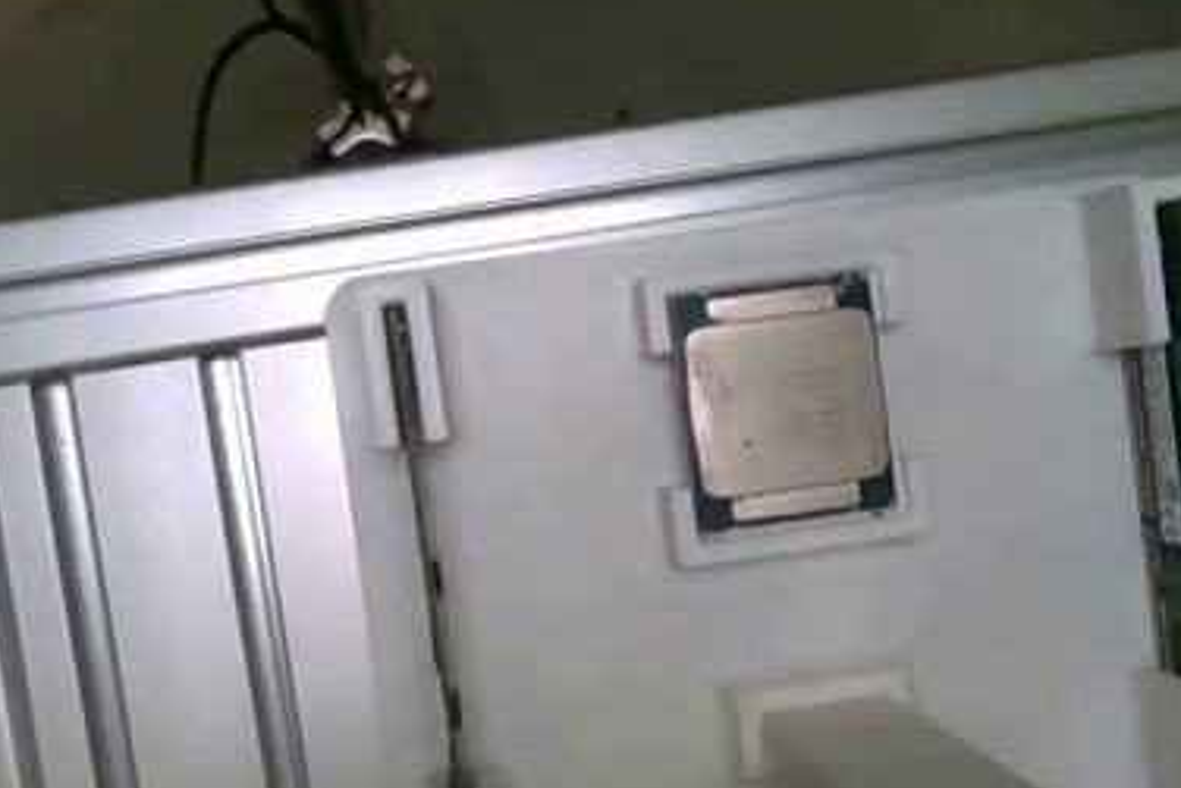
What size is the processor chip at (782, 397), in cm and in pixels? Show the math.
Real span: about 5.0 cm
Endpoints: (768, 291), (798, 515)
Span in the image = sqrt((798 - 768)^2 + (515 - 291)^2) = 226 px
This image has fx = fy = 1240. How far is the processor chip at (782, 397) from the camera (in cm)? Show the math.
Distance from the camera = focal length * real span / span in the image = 1240 * 5.0 / 226 = 27.4 cm
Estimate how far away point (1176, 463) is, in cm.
26.9
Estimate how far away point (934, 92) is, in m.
0.289
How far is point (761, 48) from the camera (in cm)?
113.8
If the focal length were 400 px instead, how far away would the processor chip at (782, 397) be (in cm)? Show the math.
Distance from the camera = focal length * real span / span in the image = 400 * 5.0 / 226 = 8.8 cm
